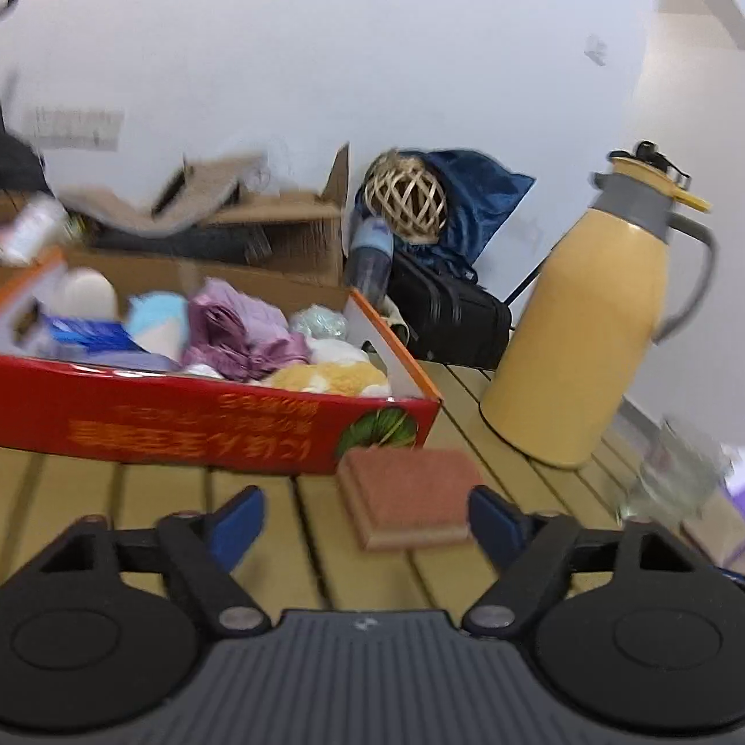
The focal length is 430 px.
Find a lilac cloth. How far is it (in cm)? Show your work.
Position in the image: (239, 334)
Edges: (188, 319), (309, 353)
Size in pixels = √((309 − 188)² + (353 − 319)²) = 126 px
Physical size ≈ 10.2 cm
Depth = focal length × physical size ÷ size in pixels = 430 × 10.2 ÷ 126 = 34.8 cm
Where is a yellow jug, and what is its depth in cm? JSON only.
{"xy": [588, 326], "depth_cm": 34.7}
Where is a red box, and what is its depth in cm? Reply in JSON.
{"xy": [21, 401], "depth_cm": 19.3}
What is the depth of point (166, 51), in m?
0.630
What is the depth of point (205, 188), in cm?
54.9
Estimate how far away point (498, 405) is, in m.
0.426
